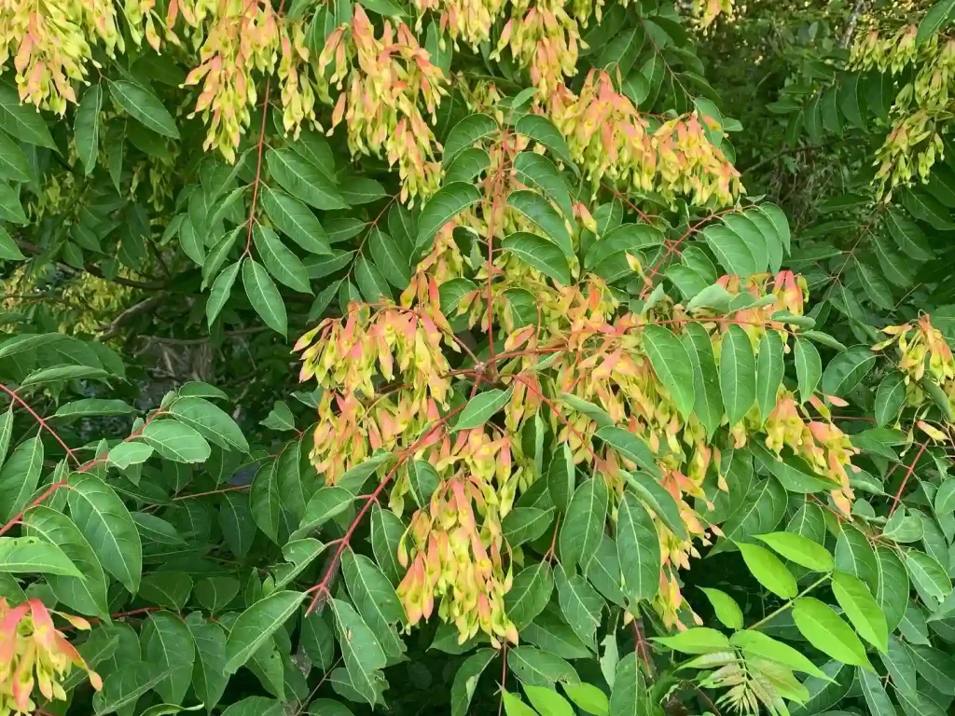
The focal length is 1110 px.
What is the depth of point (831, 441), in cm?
96.4
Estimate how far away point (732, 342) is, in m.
0.910
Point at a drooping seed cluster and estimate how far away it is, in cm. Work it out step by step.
Position in the image: (387, 98)
Edges: (354, 8), (427, 196)
Apparent size = sqrt((427 - 354)^2 + (196 - 8)^2) = 202 px
Actual size: about 18.2 cm
Depth = focal length * actual size / apparent size = 1110 * 18.2 / 202 = 100.0 cm
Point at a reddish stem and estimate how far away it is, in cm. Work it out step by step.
Position in the image: (906, 477)
Edges: (889, 516), (925, 440)
Apparent size = sqrt((925 - 889)^2 + (516 - 440)^2) = 84 px
Actual size: about 8.1 cm
Depth = focal length * actual size / apparent size = 1110 * 8.1 / 84 = 107.0 cm
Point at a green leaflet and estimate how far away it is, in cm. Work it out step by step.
Position in the image: (106, 528)
Edges: (76, 473), (138, 587)
Apparent size = sqrt((138 - 76)^2 + (587 - 473)^2) = 130 px
Actual size: about 10.4 cm
Depth = focal length * actual size / apparent size = 1110 * 10.4 / 130 = 88.8 cm
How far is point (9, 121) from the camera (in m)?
1.036
